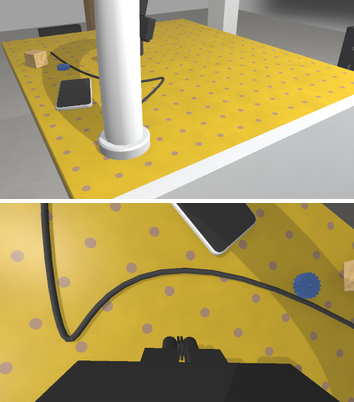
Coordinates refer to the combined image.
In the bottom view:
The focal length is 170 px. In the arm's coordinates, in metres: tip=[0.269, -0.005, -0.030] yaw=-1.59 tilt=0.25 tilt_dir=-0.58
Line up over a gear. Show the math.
Gear: at (307, 285)
Where the gripper would land: (171, 335)
Error right in the image ~ 0.176 m
Error up in the image ~ 0.067 m
Image right, in the arm's axes = (cos(yaw), sin(yaw)) = (cos(-1.59), sin(-1.59)) = (-0.019, -1.000)
Image up, in the arm's axes = (-sin(yaw), cos(yaw)) = (1.000, -0.019)
Move = error right * image right + error up * image up = 0.176 * (-0.019, -1.000) + 0.067 * (1.000, -0.019) = (0.064, -0.177) m
New position = tip + move = (0.269, -0.005) + (0.064, -0.177) = (0.333, -0.182) m
Length of the move = sqrt(0.064**2 + (-0.177)**2) = 0.188 m
Lined up to begin with (within 0.02 m)? 0.188 >= 0.02, so no
